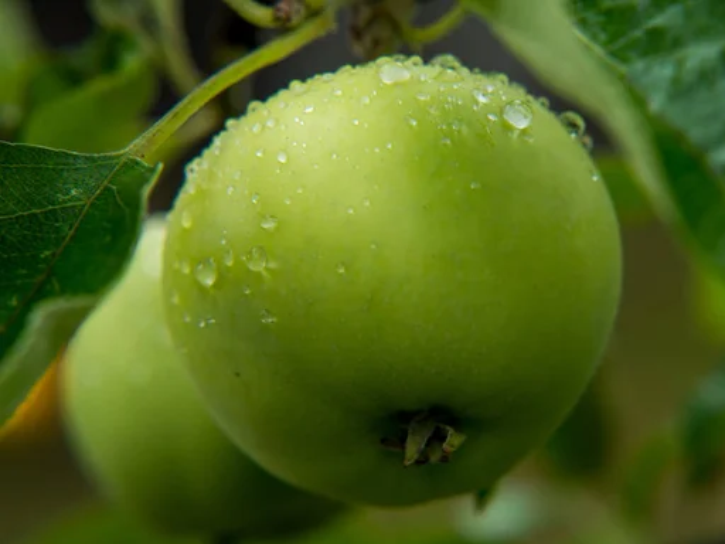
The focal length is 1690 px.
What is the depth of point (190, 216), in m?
0.256
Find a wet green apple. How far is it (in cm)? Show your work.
Location: (392, 278)
Opposite edges: (193, 371), (601, 184)
Size in pixels = √((601 - 193)² + (371 - 184)²) = 449 px
Actual size ≈ 6.6 cm
Distance = focal length × actual size / size in pixels = 1690 × 6.6 / 449 = 24.8 cm
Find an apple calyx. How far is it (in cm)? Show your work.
Location: (426, 441)
Opposite edges: (381, 444), (465, 437)
Size in pixels = √((465 - 381)² + (444 - 437)²) = 84 px
Actual size ≈ 1.3 cm
Distance = focal length × actual size / size in pixels = 1690 × 1.3 / 84 = 26.2 cm
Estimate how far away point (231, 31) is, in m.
0.327
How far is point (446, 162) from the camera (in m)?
0.246
